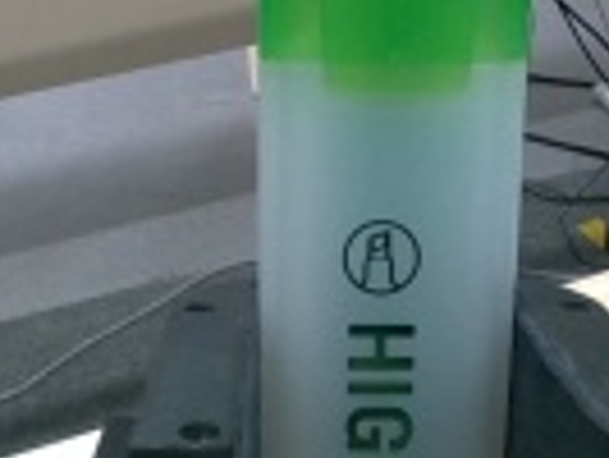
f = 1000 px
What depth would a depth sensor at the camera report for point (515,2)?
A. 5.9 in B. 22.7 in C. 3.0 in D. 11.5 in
C
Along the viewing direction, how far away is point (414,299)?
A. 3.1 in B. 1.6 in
A
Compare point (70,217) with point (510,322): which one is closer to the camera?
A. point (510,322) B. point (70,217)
A
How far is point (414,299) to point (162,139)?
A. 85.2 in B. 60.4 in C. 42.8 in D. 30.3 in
A
